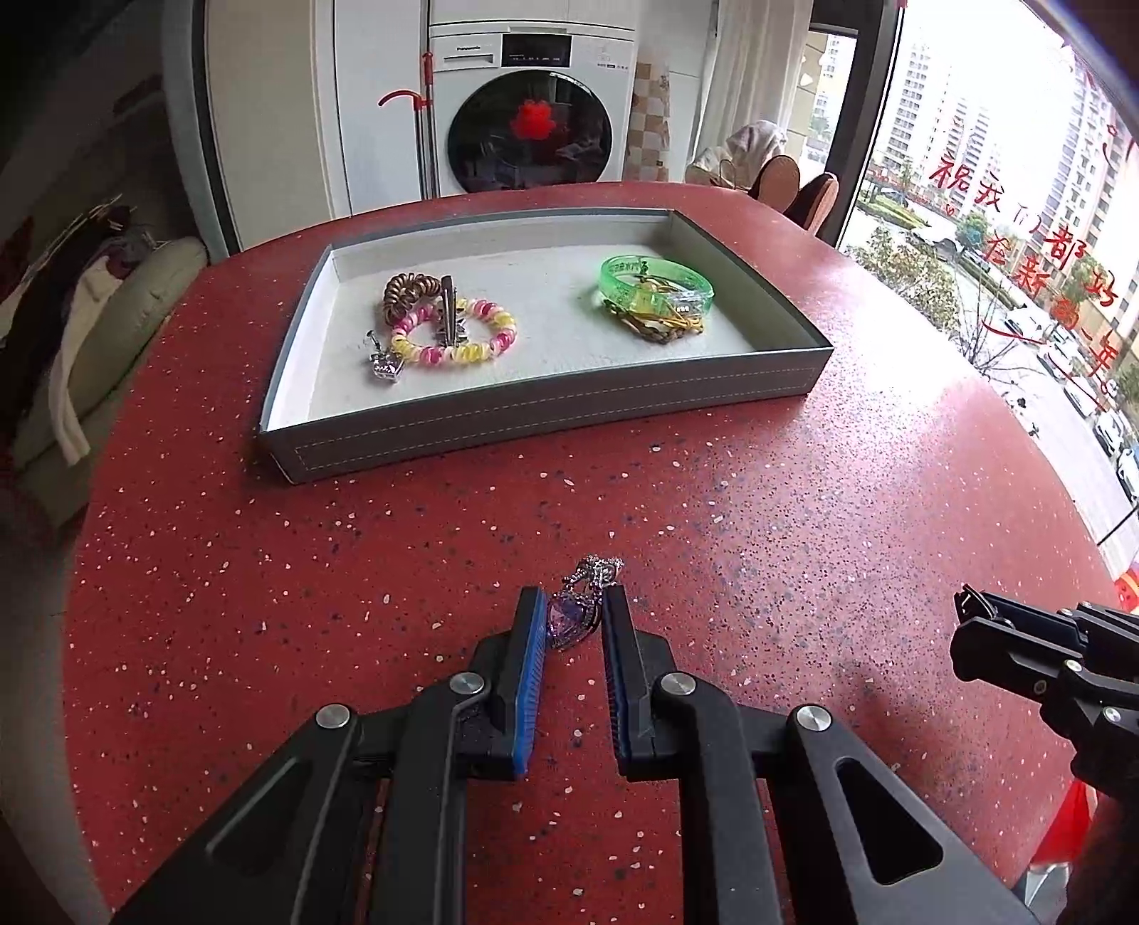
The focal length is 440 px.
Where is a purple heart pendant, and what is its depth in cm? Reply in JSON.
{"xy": [568, 617], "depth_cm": 12.8}
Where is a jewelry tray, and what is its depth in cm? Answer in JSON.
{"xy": [549, 416], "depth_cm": 19.0}
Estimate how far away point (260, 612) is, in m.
0.139
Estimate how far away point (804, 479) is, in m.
0.196
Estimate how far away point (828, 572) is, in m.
0.166
